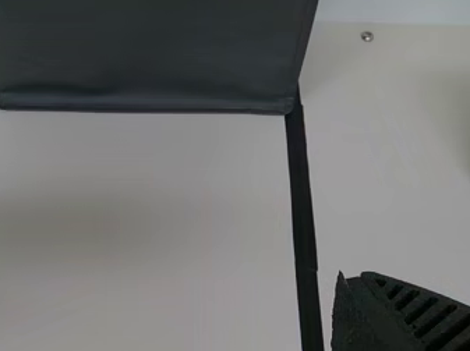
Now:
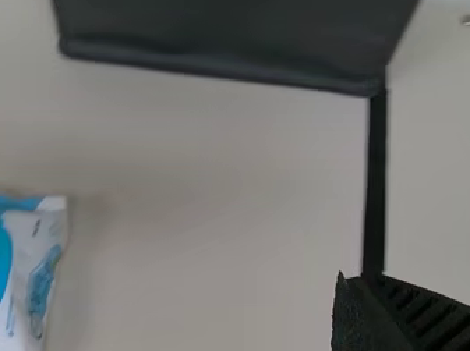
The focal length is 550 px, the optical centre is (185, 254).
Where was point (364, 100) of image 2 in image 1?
[281, 118]
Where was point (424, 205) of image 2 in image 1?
[346, 206]
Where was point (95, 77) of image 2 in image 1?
[28, 123]
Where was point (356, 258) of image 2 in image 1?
[289, 262]
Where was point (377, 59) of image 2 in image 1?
[286, 79]
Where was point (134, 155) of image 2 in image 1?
[72, 192]
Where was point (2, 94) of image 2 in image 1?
out of view
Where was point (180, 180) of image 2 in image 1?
[118, 210]
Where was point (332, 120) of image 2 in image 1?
[253, 138]
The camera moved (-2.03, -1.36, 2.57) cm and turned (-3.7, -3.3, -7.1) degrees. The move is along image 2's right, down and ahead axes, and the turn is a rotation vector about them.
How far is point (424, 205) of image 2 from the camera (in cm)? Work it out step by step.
In image 1: (346, 206)
Lens distortion: small
With the camera's turn undone = (346, 206) rotated by (3.7, 3.3, 7.1) degrees = (389, 192)
Shift in x = 389 - 424 = -35 px
Pixels from centre = 389 - 185 = 204 px
Depth = (focal length * move right - pixels from centre * move ahead) / shift = (550 * (-2.03) - 204 * 2.57) / (-35) = (-1116.5 - 524.28) / (-35) = -1640.78 / (-35) = 46.9 cm
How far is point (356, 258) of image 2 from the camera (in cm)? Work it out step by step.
In image 1: (289, 262)
Lens distortion: small
With the camera's turn undone = (289, 262) rotated by (3.7, 3.3, 7.1) degrees = (323, 241)
Shift in x = 323 - 356 = -33 px
Pixels from centre = 323 - 185 = 138 px
Depth = (focal length * move right - pixels from centre * move ahead) / shift = (550 * (-2.03) - 138 * 2.57) / (-33) = (-1116.5 - 354.66) / (-33) = -1471.16 / (-33) = 44.6 cm
